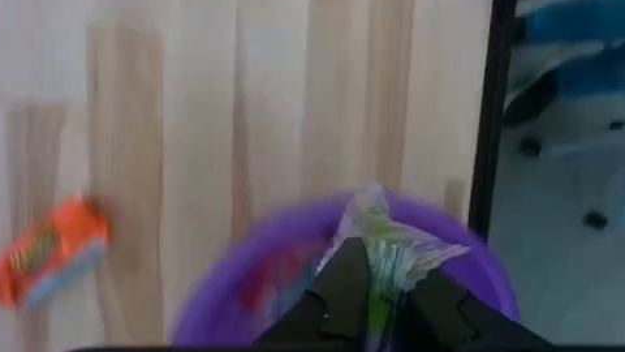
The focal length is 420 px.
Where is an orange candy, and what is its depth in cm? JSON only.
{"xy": [47, 250], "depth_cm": 24.9}
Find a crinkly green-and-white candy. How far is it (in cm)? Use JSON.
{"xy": [383, 248], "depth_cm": 9.8}
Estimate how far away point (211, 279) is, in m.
0.16
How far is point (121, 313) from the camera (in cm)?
28.2
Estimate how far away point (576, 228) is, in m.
1.43
